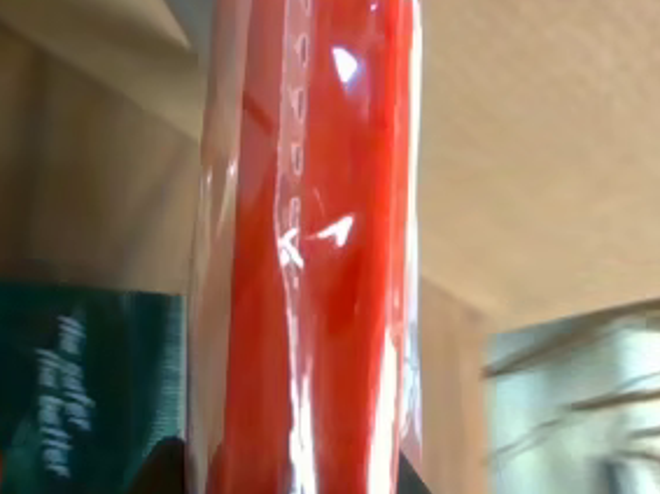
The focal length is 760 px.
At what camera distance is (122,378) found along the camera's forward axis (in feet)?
0.703

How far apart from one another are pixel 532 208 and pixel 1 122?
0.197m

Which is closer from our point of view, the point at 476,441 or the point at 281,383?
the point at 281,383

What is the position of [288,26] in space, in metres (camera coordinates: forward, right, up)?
(0.071, -0.004, 0.021)

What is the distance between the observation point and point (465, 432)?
1.089 ft

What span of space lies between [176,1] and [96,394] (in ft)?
0.382

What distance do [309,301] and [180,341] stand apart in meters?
0.171

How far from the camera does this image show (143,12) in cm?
22.4

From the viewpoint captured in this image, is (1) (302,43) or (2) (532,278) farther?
(2) (532,278)

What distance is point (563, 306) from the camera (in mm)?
386

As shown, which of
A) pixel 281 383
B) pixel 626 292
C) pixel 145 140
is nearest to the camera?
pixel 281 383

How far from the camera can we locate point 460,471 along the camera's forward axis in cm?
31.8

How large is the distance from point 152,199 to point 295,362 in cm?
19.7

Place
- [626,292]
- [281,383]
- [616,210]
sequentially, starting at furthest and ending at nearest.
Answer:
[626,292] → [616,210] → [281,383]

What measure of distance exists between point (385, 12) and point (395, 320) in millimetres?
30

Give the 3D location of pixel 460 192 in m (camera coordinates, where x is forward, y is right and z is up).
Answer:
(0.295, 0.049, 0.021)

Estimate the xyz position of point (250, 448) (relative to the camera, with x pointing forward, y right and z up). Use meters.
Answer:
(0.069, -0.007, -0.018)

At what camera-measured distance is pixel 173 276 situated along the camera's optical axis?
25.3 centimetres

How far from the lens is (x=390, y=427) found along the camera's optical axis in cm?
7.2

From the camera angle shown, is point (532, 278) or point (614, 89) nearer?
point (614, 89)

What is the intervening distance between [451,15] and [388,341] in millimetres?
161

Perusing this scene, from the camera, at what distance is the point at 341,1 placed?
0.238ft

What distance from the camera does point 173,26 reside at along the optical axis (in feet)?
0.749
